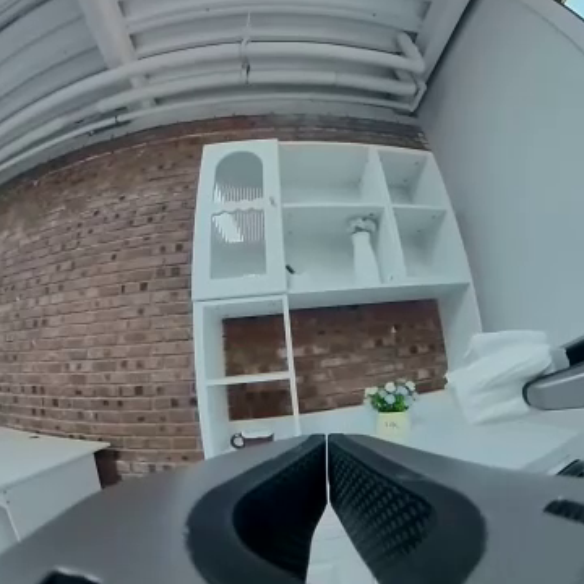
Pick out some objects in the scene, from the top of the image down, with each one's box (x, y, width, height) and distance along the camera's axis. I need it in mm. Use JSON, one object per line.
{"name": "white shelf cabinet", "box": [193, 141, 287, 315], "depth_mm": 770}
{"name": "white vase", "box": [352, 230, 29, 56], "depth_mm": 888}
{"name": "potted flower plant", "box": [365, 380, 52, 60], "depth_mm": 775}
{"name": "white vase", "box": [376, 410, 34, 31], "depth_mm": 775}

